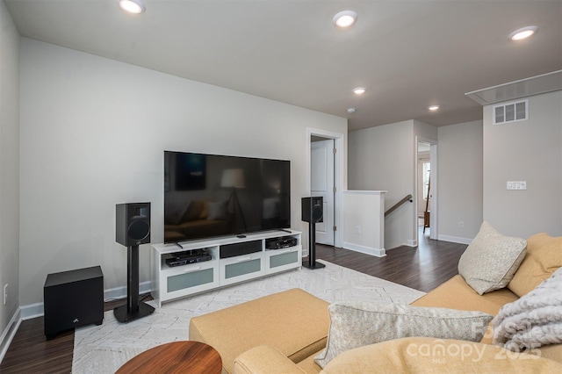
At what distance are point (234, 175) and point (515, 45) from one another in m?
3.03

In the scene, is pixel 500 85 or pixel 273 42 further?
pixel 500 85

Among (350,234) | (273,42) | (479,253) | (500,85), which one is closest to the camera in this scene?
(479,253)

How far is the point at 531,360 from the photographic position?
542 mm

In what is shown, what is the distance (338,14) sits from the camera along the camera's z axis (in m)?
2.01

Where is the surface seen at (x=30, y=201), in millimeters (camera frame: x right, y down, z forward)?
(-2235, 129, 2396)

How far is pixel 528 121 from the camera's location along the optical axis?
11.9 feet

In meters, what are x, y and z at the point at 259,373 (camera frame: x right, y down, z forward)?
(-0.07, 0.57, 0.82)

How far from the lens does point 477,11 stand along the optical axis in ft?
6.45

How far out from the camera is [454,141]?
5629mm

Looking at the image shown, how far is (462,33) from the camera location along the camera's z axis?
2252mm

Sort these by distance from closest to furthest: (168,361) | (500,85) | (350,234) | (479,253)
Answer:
(168,361) → (479,253) → (500,85) → (350,234)

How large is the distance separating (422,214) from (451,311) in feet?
32.2

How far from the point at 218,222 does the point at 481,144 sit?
5234 mm

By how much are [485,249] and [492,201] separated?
272 centimetres

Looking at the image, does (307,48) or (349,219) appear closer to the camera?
(307,48)

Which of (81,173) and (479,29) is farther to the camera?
(81,173)

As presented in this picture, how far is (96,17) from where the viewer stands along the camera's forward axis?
6.84 ft

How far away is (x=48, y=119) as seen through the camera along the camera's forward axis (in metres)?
2.47

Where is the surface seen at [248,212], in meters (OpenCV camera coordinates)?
(-0.41, 0.33, 3.38)

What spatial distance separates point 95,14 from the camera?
2053 mm

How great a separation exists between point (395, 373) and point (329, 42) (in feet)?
8.23

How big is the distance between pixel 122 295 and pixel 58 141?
5.37 feet
